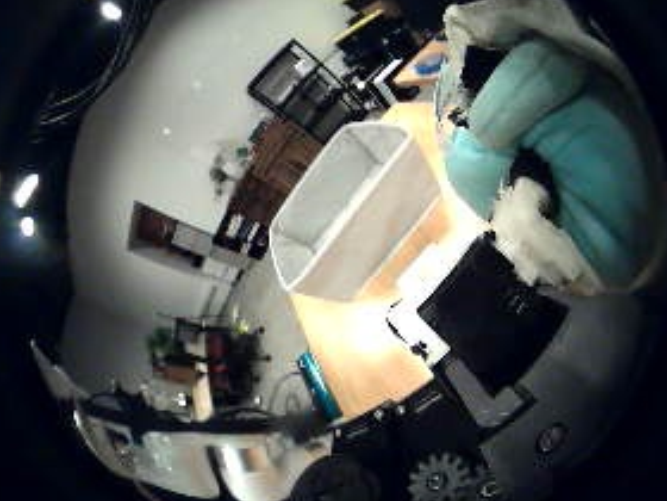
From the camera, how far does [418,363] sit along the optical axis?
25.9cm

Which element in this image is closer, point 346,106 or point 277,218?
point 277,218

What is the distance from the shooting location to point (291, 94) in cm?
171.1

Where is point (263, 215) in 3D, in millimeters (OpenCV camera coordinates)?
(-1027, -490, 2506)

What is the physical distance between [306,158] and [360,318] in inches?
90.70

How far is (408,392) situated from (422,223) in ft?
1.053

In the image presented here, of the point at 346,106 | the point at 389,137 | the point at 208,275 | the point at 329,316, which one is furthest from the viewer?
the point at 208,275

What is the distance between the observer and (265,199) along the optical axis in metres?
2.381

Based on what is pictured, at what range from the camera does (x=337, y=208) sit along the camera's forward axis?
20.36 inches

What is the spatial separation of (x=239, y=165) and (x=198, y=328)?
2.086 metres

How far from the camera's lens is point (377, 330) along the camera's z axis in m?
0.337

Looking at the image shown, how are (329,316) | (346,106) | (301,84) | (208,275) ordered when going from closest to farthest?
(329,316)
(301,84)
(346,106)
(208,275)

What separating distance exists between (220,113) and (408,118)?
2.478 metres

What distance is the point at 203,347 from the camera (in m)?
1.888

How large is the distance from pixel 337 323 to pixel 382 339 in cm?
12.3

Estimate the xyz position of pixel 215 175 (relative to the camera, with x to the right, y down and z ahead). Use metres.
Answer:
(-1.608, -0.979, 2.049)

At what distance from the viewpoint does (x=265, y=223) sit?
2581 mm

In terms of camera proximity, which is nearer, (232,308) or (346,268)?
(346,268)

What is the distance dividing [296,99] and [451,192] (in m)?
2.650

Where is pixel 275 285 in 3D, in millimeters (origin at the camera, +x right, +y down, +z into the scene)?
(-768, 462, 2321)

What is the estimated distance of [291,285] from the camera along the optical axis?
1.005 ft

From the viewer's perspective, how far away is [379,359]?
1.022ft

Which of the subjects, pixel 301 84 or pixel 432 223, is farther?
pixel 301 84
